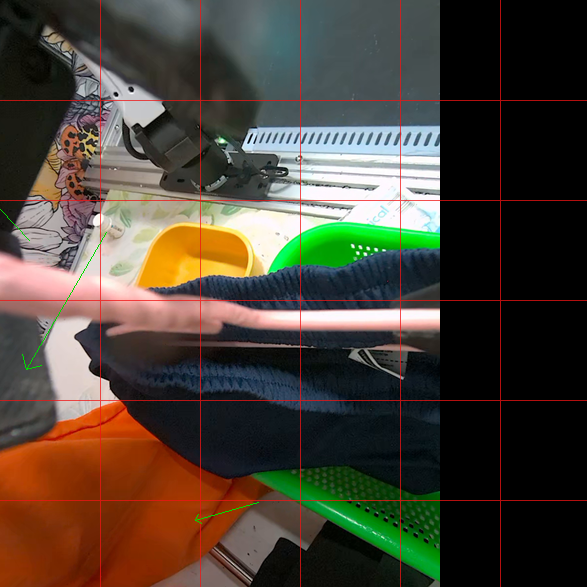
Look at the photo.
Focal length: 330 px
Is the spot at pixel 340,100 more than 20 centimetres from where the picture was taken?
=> yes
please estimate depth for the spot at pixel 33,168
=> approximately 9.7 centimetres
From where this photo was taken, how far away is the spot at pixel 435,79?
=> approximately 43.2 centimetres
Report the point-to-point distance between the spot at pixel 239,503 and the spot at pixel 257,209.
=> approximately 39.4 centimetres
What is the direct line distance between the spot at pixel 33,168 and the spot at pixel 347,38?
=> approximately 57.5 centimetres
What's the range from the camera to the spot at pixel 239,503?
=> approximately 36.5 centimetres
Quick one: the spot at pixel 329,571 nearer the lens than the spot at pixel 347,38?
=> yes
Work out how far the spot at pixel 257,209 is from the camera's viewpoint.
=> approximately 50.7 centimetres
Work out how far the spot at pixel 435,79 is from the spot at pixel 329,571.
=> approximately 55.2 centimetres
